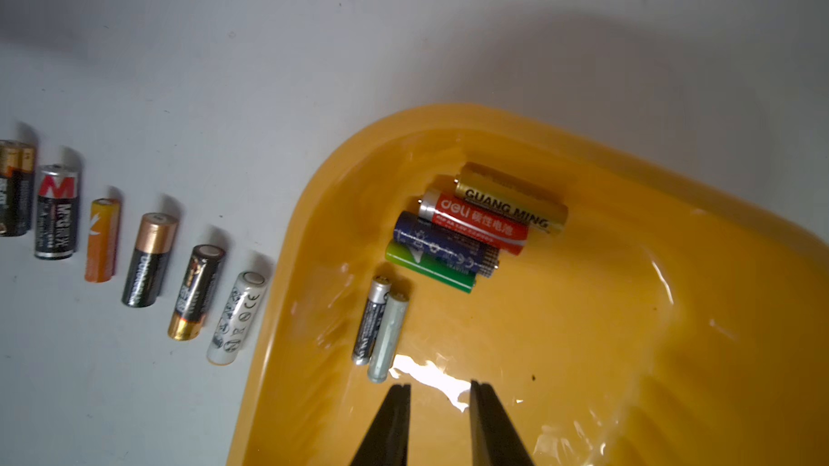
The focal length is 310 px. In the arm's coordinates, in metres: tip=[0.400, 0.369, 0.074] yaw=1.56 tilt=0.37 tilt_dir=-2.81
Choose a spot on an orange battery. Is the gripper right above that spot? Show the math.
Orange battery: at (104, 208)
Spot straight below the gripper: (450, 323)
Gap right in the picture ≈ -0.181 m
Gap up in the picture ≈ 0.050 m
Picture right, in the arm's axes = (cos(yaw), sin(yaw)) = (cos(1.56), sin(1.56)) = (0.011, 1.000)
Picture up, in the arm's axes = (-sin(yaw), cos(yaw)) = (-1.000, 0.011)
Move = gap right * picture right + gap up * picture up = -0.181 * (0.011, 1.000) + 0.050 * (-1.000, 0.011) = (-0.052, -0.180) m
Goal = tip + move = (0.400, 0.369) + (-0.052, -0.180) = (0.348, 0.189) m
Distance to move = sqrt((-0.052)^2 + (-0.180)^2) = 0.187 m
Lined up (within 0.02 m)? 0.187 >= 0.02, so no
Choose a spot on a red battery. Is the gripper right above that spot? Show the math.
Red battery: at (446, 210)
Spot straight below the gripper: (450, 323)
Gap right in the picture ≈ -0.002 m
Gap up in the picture ≈ 0.052 m
Picture right, in the arm's axes = (cos(yaw), sin(yaw)) = (cos(1.56), sin(1.56)) = (0.011, 1.000)
Picture up, in the arm's axes = (-sin(yaw), cos(yaw)) = (-1.000, 0.011)
Move = gap right * picture right + gap up * picture up = -0.002 * (0.011, 1.000) + 0.052 * (-1.000, 0.011) = (-0.052, -0.001) m
Goal = tip + move = (0.400, 0.369) + (-0.052, -0.001) = (0.348, 0.368) m
Distance to move = sqrt((-0.052)^2 + (-0.001)^2) = 0.052 m
Lined up (within 0.02 m)? 0.052 >= 0.02, so no
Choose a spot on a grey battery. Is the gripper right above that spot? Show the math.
Grey battery: at (379, 287)
Spot straight below the gripper: (450, 323)
Gap right in the picture ≈ -0.033 m
Gap up in the picture ≈ 0.017 m
Picture right, in the arm's axes = (cos(yaw), sin(yaw)) = (cos(1.56), sin(1.56)) = (0.011, 1.000)
Picture up, in the arm's axes = (-sin(yaw), cos(yaw)) = (-1.000, 0.011)
Move = gap right * picture right + gap up * picture up = -0.033 * (0.011, 1.000) + 0.017 * (-1.000, 0.011) = (-0.017, -0.033) m
Goal = tip + move = (0.400, 0.369) + (-0.017, -0.033) = (0.383, 0.336) m
Distance to move = sqrt((-0.017)^2 + (-0.033)^2) = 0.037 m
Lined up (within 0.02 m)? 0.037 >= 0.02, so no
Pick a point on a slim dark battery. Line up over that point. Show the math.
Slim dark battery: at (207, 255)
Spot straight below the gripper: (450, 323)
Gap right in the picture ≈ -0.123 m
Gap up in the picture ≈ 0.029 m
Picture right, in the arm's axes = (cos(yaw), sin(yaw)) = (cos(1.56), sin(1.56)) = (0.011, 1.000)
Picture up, in the arm's axes = (-sin(yaw), cos(yaw)) = (-1.000, 0.011)
Move = gap right * picture right + gap up * picture up = -0.123 * (0.011, 1.000) + 0.029 * (-1.000, 0.011) = (-0.030, -0.123) m
Goal = tip + move = (0.400, 0.369) + (-0.030, -0.123) = (0.370, 0.246) m
Distance to move = sqrt((-0.030)^2 + (-0.123)^2) = 0.127 m
Lined up before moving (within 0.02 m)? 0.127 >= 0.02, so no
